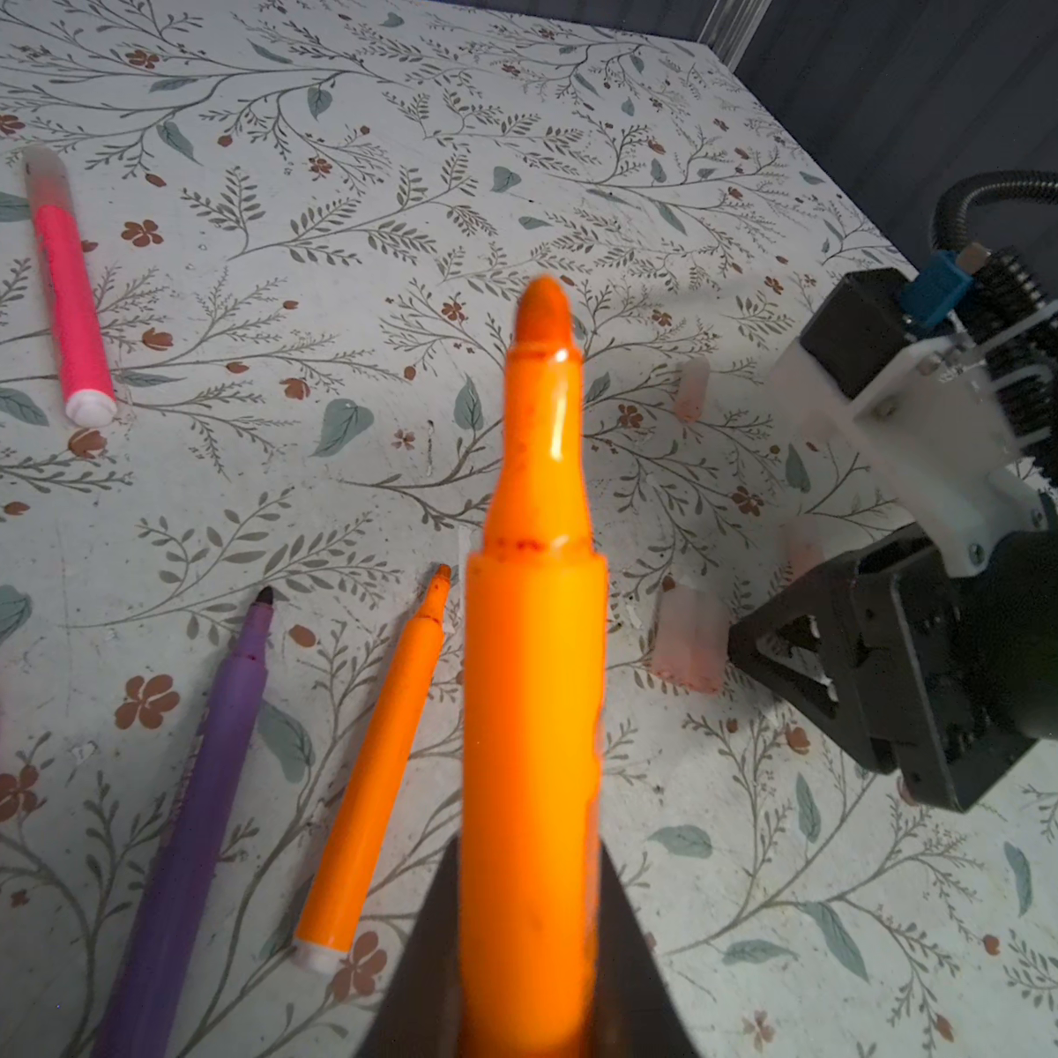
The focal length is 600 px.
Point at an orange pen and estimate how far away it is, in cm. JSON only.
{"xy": [540, 570], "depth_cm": 5.6}
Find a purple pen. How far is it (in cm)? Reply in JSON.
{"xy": [123, 1016], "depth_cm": 13.9}
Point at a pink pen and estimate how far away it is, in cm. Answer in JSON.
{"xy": [88, 387], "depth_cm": 20.8}
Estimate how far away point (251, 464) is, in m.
0.231
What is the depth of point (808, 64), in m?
0.632
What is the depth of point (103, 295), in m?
0.245
